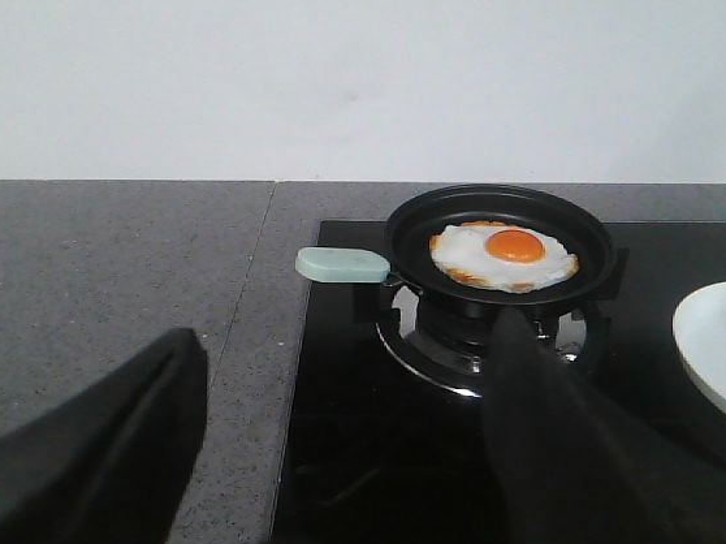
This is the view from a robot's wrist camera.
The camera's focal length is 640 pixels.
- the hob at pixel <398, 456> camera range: 16.4 inches
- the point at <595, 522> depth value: 3.4 inches
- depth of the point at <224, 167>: 29.5 inches
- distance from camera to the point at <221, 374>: 19.1 inches
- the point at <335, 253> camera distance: 16.3 inches
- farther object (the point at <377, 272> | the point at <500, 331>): The point at <377, 272>
